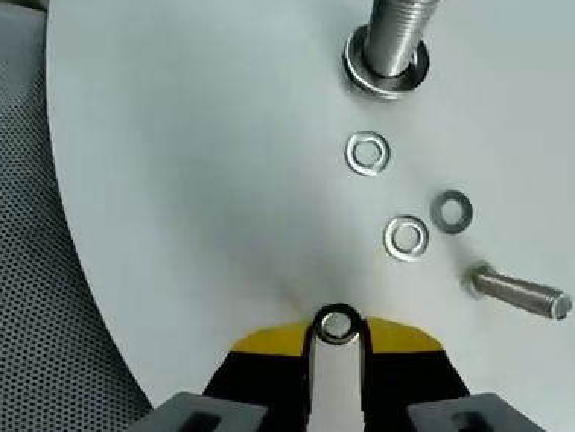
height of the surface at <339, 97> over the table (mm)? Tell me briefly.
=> Its height is 0 mm.
